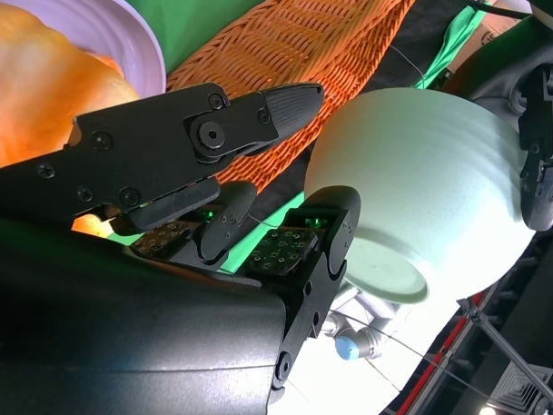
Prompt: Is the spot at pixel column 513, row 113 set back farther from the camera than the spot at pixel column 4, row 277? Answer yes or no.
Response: yes

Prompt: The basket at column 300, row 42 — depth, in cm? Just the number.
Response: 25.2

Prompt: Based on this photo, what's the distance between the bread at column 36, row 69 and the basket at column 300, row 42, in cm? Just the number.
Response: 17.7

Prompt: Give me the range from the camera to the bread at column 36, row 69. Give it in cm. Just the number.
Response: 12.7

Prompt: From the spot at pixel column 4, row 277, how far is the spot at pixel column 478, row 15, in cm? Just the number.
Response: 118.3

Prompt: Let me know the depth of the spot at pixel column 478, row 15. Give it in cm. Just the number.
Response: 92.6

